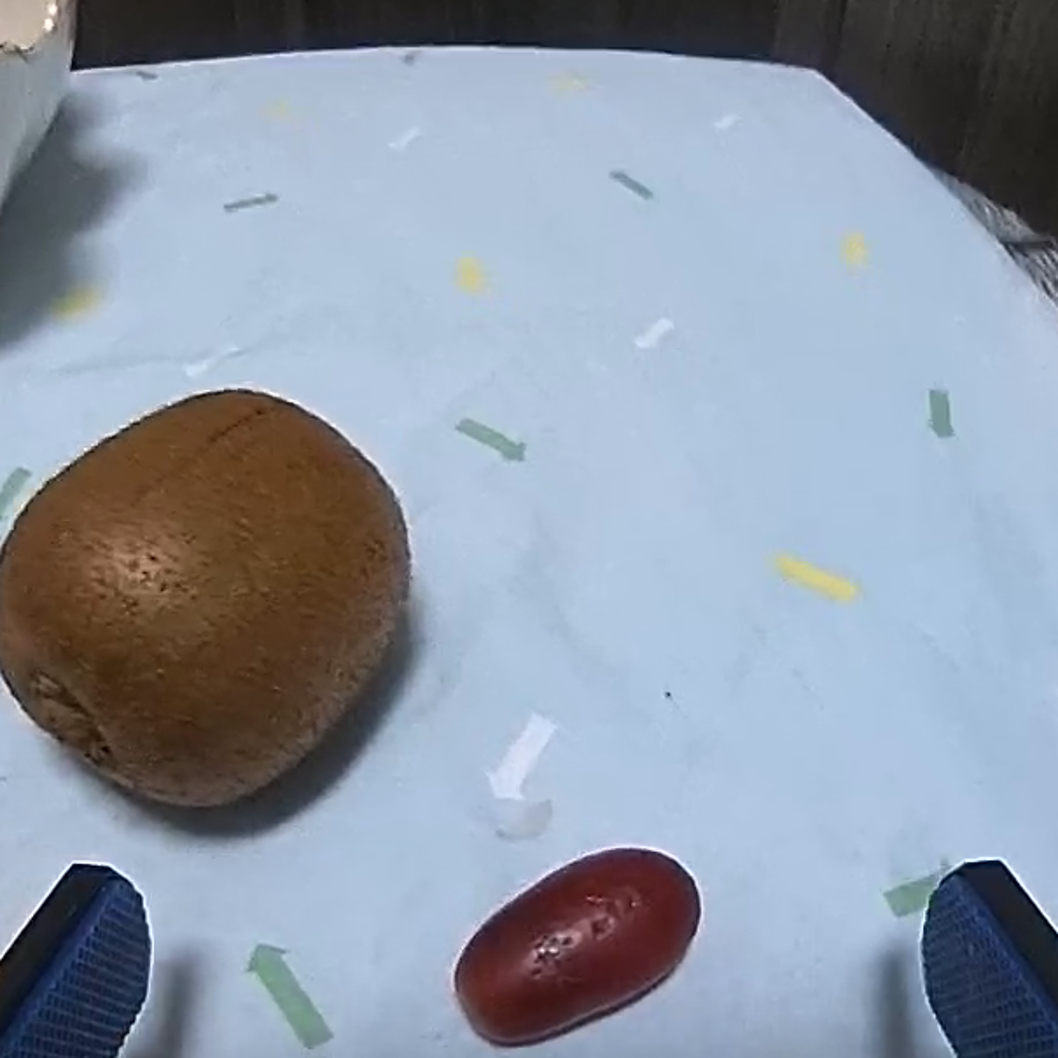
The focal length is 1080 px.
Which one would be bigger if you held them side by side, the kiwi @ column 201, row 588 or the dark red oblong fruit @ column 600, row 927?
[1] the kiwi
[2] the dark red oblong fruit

1

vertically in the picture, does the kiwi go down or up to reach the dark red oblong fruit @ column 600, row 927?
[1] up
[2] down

2

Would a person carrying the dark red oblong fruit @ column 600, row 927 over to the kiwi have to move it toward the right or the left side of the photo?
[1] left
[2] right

1

